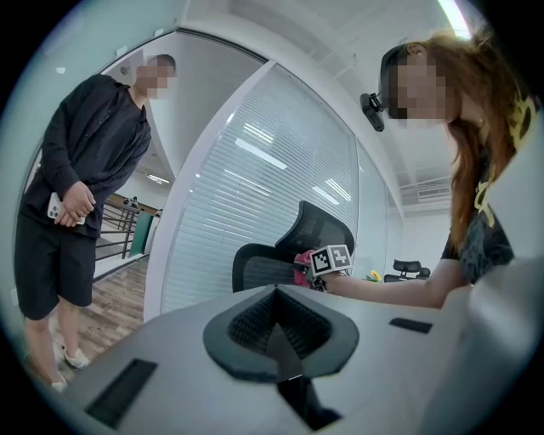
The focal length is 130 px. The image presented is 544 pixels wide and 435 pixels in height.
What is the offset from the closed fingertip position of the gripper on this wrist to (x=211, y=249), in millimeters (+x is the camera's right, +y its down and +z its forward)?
(-222, 50, 290)

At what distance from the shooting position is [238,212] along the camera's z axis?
468 mm

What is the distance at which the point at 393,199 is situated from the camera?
1.977 m

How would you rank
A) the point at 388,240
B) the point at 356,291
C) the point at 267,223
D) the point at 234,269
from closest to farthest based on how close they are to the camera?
the point at 356,291, the point at 234,269, the point at 267,223, the point at 388,240

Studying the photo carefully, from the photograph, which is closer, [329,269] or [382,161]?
[329,269]

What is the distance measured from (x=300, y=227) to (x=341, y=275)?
0.169 metres

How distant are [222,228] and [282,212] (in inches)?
10.66

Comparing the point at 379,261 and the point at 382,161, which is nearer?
the point at 379,261

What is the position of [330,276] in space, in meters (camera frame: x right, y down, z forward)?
(0.145, 0.151, 0.303)

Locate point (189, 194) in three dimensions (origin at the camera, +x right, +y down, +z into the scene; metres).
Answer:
(-0.271, -0.079, 0.363)

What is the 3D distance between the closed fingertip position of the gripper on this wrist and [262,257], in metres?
0.295

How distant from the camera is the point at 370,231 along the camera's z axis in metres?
1.087

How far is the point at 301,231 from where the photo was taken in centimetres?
36.9

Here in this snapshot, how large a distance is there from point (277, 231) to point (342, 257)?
0.996 ft

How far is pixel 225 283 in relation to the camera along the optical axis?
407 mm

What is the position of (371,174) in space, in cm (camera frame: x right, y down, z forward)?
(115.6, -53.3, 128.3)

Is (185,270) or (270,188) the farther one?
(270,188)

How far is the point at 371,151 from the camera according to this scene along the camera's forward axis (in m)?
1.398

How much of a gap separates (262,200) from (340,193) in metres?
0.634

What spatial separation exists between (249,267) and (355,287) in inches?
11.38

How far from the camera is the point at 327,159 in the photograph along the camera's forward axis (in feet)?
2.728

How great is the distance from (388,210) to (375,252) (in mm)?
1008

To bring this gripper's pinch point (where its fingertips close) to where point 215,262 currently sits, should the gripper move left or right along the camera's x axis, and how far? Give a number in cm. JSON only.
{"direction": "left", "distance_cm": 21.0}

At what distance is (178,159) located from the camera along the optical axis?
236.9 cm

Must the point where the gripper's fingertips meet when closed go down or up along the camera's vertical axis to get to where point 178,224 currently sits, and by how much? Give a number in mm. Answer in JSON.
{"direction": "up", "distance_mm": 36}

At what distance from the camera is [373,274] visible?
0.774 metres

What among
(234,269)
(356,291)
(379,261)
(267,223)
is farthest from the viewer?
(379,261)
